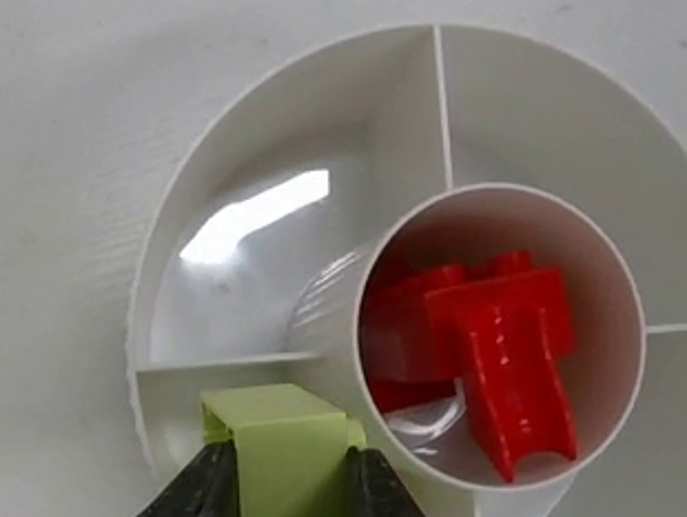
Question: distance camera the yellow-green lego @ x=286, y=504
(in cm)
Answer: Roughly 13.8 cm.

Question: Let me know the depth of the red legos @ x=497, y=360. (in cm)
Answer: Estimated at 17.3 cm.

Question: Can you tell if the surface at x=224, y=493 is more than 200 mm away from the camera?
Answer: no

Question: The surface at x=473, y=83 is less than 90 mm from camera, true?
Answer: no

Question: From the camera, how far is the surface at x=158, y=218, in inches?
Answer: Roughly 7.3 in from the viewpoint.

